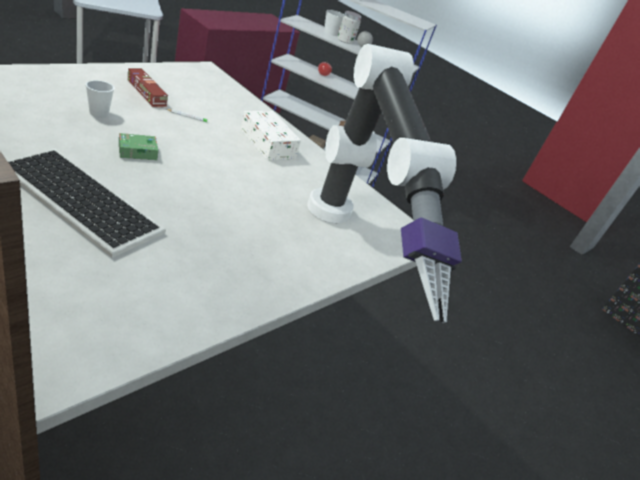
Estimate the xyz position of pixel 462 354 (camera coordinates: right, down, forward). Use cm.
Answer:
(55.9, 44.9, 206.0)

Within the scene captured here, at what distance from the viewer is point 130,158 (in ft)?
4.142

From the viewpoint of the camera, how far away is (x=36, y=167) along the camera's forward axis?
1108mm

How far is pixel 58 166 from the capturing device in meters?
1.132

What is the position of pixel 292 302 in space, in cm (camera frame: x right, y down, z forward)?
(-5.4, 12.2, 102.3)

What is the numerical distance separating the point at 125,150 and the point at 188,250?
1.170 ft

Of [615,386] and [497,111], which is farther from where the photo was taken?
[497,111]

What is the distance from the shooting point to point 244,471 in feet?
4.738

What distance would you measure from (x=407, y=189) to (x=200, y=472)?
38.68 inches

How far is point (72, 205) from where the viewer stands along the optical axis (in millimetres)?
1044

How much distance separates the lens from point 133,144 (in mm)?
1260

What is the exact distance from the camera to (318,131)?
10.926 ft

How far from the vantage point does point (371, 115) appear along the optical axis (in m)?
1.124

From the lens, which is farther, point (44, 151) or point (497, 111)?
point (497, 111)

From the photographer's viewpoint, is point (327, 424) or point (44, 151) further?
point (327, 424)

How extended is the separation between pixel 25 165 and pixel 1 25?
2828 millimetres

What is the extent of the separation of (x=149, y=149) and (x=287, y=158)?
0.382 meters
